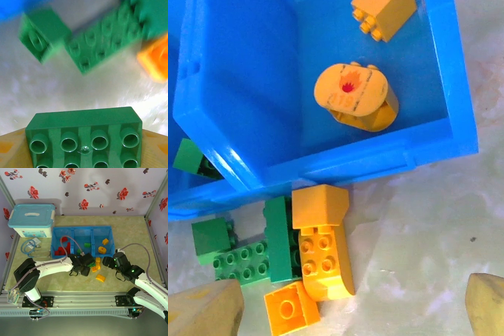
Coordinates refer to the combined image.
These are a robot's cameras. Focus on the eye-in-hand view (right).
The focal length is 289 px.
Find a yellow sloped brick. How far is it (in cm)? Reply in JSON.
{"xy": [320, 207], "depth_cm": 20.2}
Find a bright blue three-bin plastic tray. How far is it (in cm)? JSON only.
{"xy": [354, 161], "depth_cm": 18.3}
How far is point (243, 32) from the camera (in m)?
0.217
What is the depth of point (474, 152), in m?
0.178
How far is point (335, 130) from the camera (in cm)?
25.3
